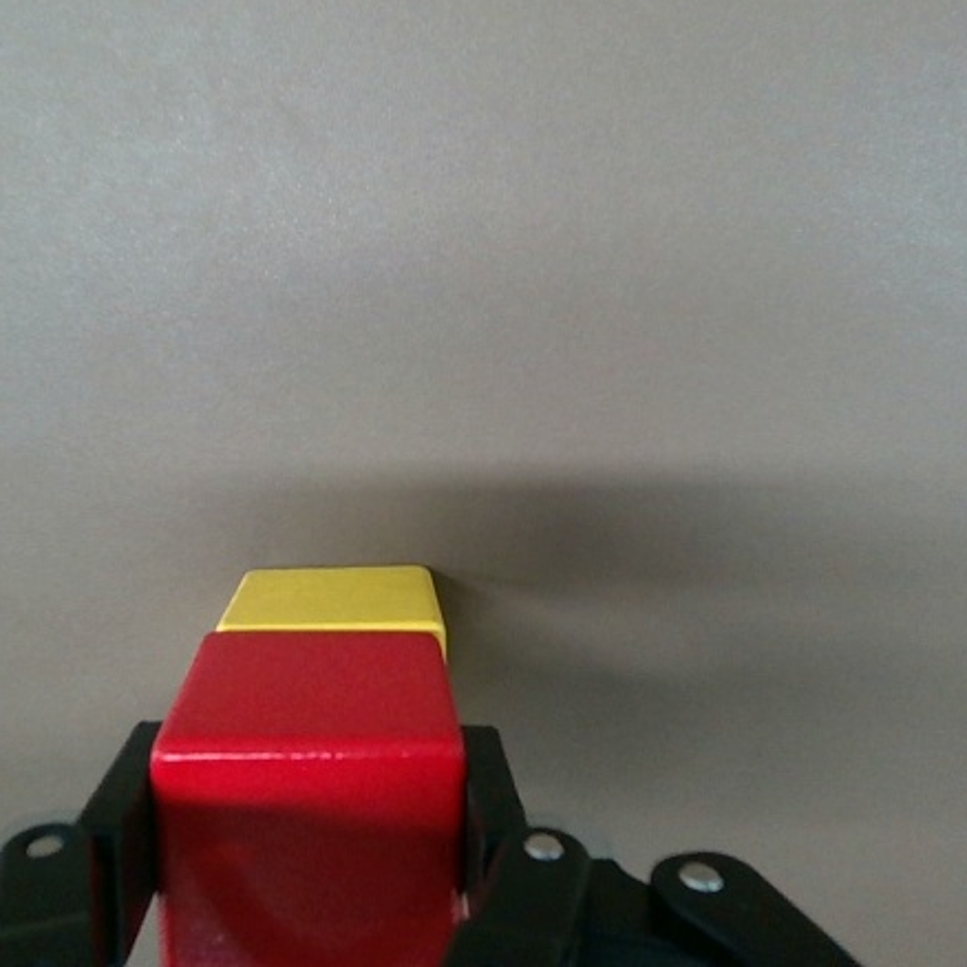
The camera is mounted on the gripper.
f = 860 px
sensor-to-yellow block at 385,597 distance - 20.2 centimeters
